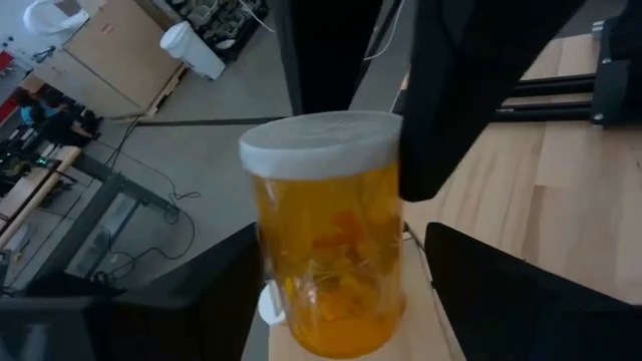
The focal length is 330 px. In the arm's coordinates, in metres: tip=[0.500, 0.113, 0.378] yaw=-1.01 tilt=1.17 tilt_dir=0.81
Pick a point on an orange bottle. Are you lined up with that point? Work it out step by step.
Orange bottle: at (331, 251)
Where the gripper would land if lowered vertically: (353, 239)
Offset right in the picture ≈ 0.006 m (as if seen from straight overhead; perspective puts the point's pixel left of the landing spot)
Offset up in the picture ≈ -0.020 m
Picture right, in the arm's axes = (cos(yaw), sin(yaw)) = (cos(-1.01), sin(-1.01)) = (0.532, -0.847)
Picture up, in the arm's axes = (-sin(yaw), cos(yaw)) = (0.847, 0.532)
Move = offset right × picture right + offset up × picture up = 0.006 × (0.532, -0.847) + (-0.020) × (0.847, 0.532) = (-0.014, -0.016) m
Goal = tip + move = (0.500, 0.113) + (-0.014, -0.016) = (0.486, 0.097) m
Distance to move = √((-0.014)² + (-0.016)²) = 0.021 m
Lined up (within 0.02 m)? 0.021 ≥ 0.02, so no
